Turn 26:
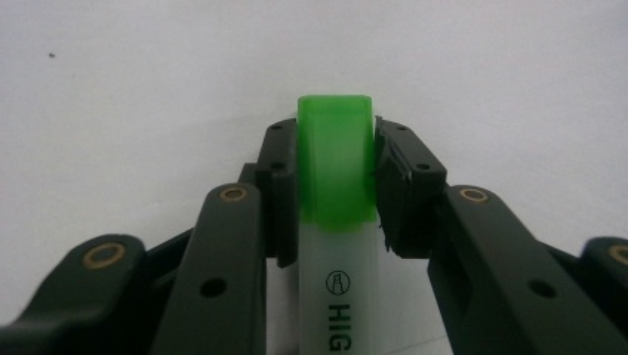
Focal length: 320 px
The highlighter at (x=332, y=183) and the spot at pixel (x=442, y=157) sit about 4.5 cm from each other.
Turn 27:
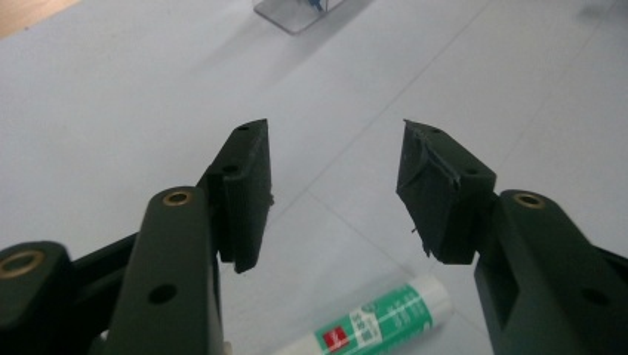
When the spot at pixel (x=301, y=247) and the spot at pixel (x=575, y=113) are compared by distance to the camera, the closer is the spot at pixel (x=301, y=247).
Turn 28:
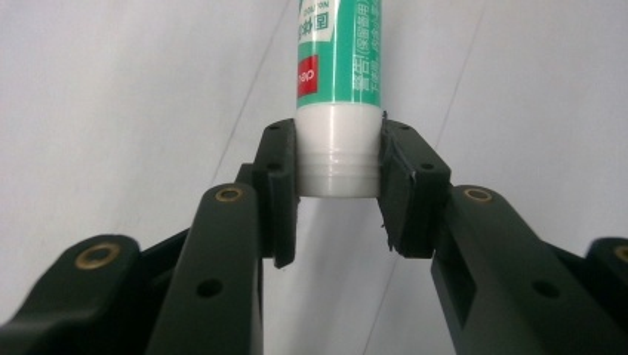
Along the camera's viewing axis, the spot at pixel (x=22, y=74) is 17.0 cm out.
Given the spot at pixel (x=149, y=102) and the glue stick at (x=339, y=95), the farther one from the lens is the spot at pixel (x=149, y=102).
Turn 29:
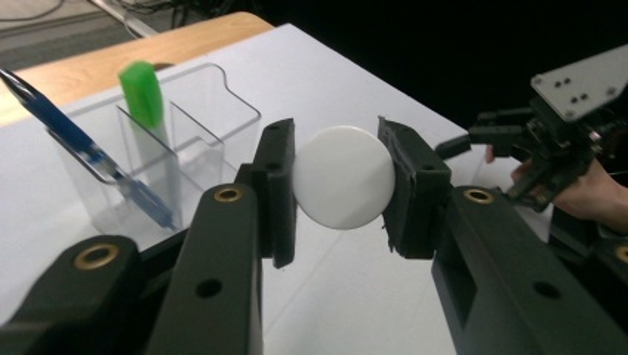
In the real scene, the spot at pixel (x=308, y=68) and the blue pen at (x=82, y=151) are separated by 35.9 cm, point to point.
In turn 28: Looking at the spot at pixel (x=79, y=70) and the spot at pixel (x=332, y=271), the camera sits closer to the spot at pixel (x=332, y=271).
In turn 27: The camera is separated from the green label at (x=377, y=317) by 16.1 cm.
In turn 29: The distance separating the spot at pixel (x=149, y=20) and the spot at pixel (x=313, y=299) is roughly 183.5 cm.
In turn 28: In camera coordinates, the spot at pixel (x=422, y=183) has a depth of 7.7 cm.
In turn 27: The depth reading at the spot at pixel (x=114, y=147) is 23.1 cm.
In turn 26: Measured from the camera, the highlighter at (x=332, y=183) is 8.8 cm away.
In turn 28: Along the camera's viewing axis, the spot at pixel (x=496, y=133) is 14.4 cm out.
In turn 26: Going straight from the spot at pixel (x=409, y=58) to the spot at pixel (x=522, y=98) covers 4.2 cm.
